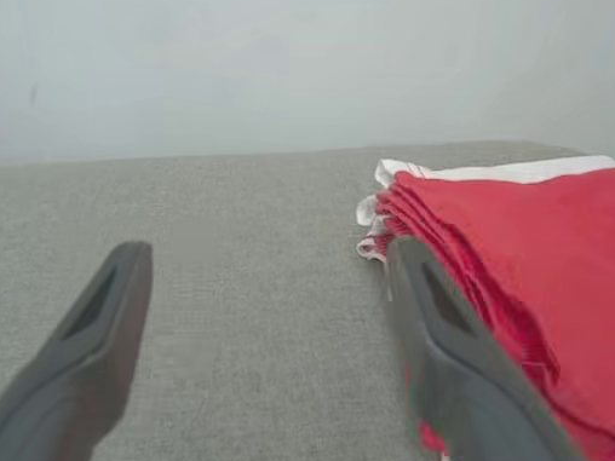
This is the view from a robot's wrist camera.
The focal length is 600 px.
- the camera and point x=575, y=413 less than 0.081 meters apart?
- no
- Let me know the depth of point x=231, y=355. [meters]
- 0.264 meters, roughly.
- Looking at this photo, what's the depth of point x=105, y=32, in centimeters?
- It's 52.8 centimeters away.
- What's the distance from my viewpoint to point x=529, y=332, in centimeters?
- 19.6 centimeters.
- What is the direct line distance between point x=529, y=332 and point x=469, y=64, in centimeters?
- Around 45.3 centimeters, point to point.
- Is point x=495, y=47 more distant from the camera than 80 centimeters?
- no
